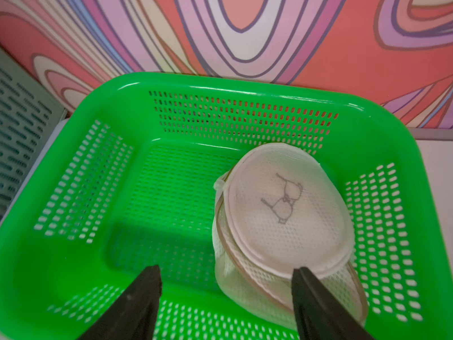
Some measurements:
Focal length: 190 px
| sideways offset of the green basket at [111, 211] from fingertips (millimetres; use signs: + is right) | -169 |
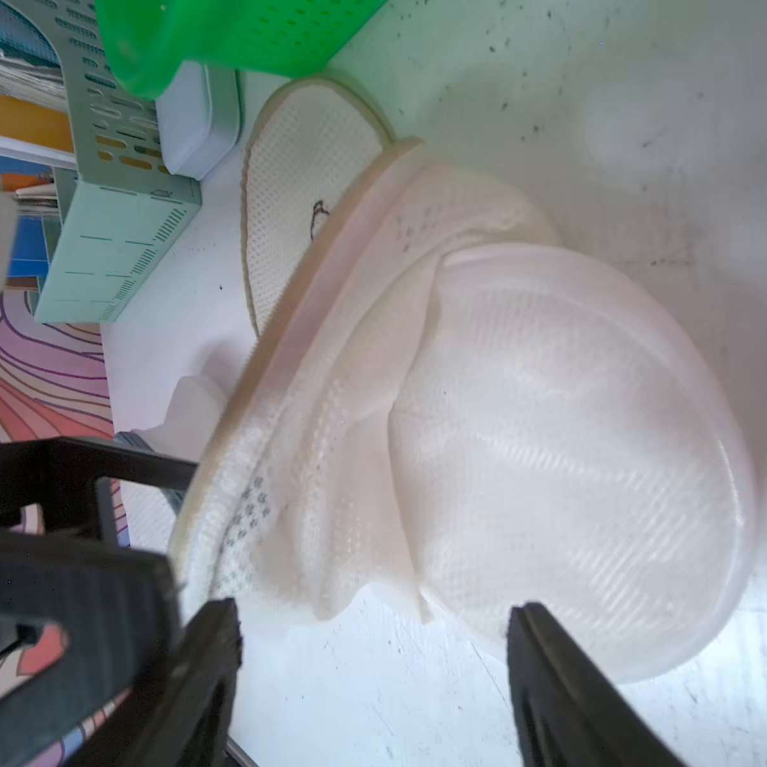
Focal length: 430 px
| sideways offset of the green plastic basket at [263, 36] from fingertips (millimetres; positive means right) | -58 |
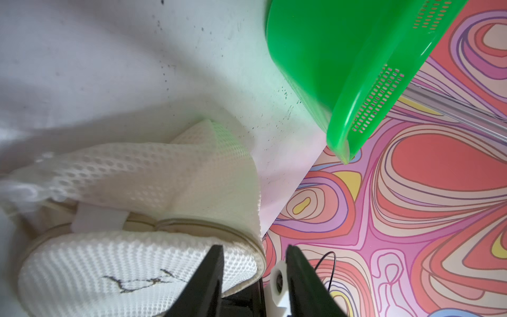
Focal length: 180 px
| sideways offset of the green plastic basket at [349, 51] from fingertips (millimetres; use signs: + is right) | 47 |
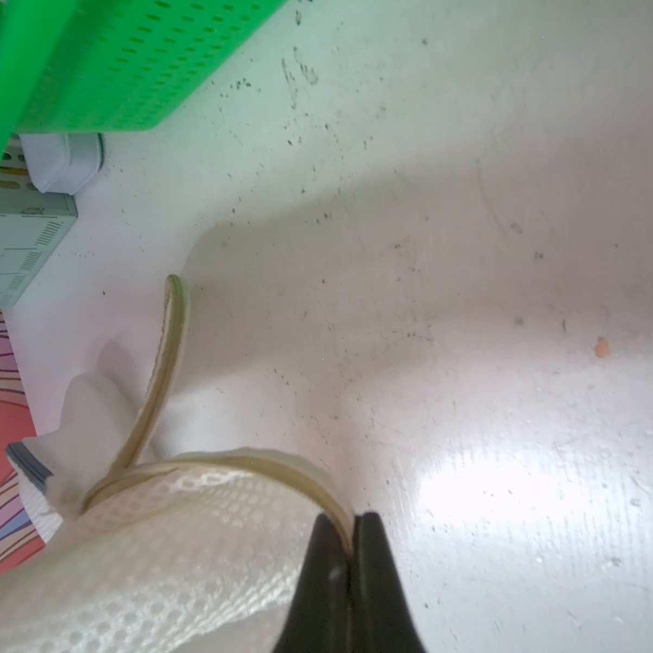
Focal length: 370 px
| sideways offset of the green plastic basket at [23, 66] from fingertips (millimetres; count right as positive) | -113 |
